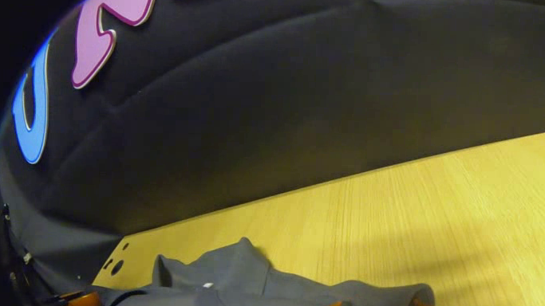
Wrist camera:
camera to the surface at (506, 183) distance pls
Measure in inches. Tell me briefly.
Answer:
The depth at the surface at (506, 183) is 6.7 in.
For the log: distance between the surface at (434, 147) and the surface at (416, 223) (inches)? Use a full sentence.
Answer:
The real-world distance between the surface at (434, 147) and the surface at (416, 223) is approximately 5.2 in.
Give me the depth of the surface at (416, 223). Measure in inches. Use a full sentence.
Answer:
The camera sees the surface at (416, 223) at a depth of 7.5 in.
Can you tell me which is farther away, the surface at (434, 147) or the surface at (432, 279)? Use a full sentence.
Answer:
From the camera's viewpoint, the farther of the surface at (434, 147) and the surface at (432, 279) is the surface at (434, 147).
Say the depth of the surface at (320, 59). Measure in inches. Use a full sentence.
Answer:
From the viewpoint of this photo, the surface at (320, 59) is 9.3 in away.
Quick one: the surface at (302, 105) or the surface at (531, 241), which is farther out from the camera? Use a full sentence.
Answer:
Comparing the surface at (302, 105) and the surface at (531, 241), the more distant object is the surface at (302, 105).
